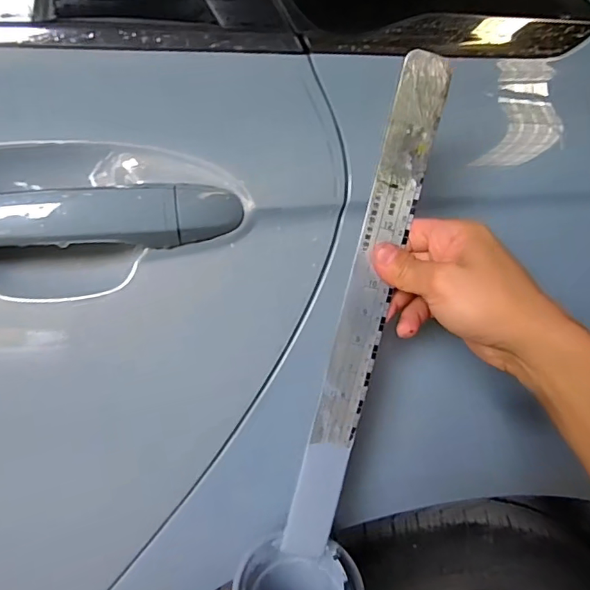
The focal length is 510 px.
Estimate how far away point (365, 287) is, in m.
0.34
